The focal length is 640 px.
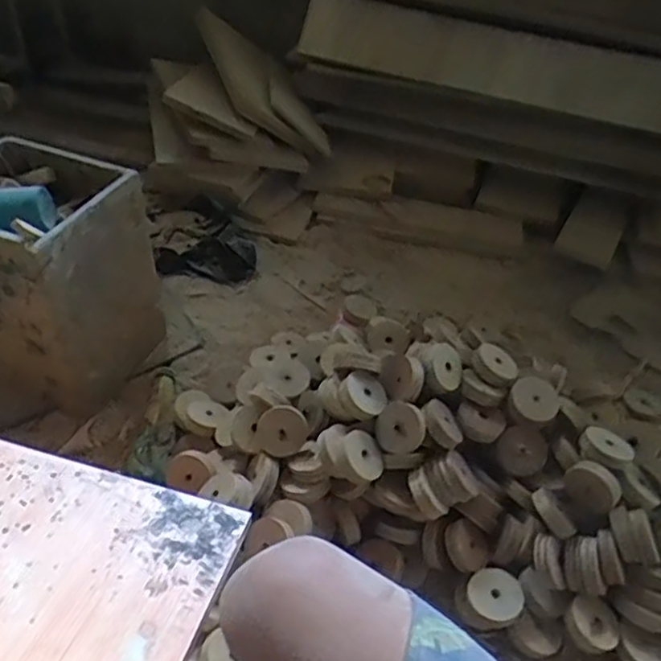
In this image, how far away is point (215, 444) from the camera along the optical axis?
2.887 ft

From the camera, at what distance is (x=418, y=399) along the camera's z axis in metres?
0.841

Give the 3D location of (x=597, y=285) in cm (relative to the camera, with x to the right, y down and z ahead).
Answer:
(55.8, -9.5, 134.1)

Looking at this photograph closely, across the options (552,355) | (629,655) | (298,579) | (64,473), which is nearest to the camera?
(298,579)

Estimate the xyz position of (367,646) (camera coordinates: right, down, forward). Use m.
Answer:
(0.023, 0.195, 0.396)

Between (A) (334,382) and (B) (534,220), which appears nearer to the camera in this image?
(A) (334,382)

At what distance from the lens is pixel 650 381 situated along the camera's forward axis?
3.720ft

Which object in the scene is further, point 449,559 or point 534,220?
point 534,220

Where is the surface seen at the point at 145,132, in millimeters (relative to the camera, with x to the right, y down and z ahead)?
(-496, -530, 1714)

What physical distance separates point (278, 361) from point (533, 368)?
1.240 ft

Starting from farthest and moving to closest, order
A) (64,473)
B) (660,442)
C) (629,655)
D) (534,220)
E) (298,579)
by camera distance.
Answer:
(534,220) → (660,442) → (629,655) → (64,473) → (298,579)

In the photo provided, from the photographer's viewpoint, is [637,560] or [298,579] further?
[637,560]

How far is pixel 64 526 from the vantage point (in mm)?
494

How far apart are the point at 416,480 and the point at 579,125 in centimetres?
110.4

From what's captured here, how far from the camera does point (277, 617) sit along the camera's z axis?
405mm

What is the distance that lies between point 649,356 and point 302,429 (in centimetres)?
76.4

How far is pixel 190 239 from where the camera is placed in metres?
1.364

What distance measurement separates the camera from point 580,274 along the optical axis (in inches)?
53.03

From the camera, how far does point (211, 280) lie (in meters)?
1.266

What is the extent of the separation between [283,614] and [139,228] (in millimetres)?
665

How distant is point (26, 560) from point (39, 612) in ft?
0.151

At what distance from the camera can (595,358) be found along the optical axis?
3.919 feet

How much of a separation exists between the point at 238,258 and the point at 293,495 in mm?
624
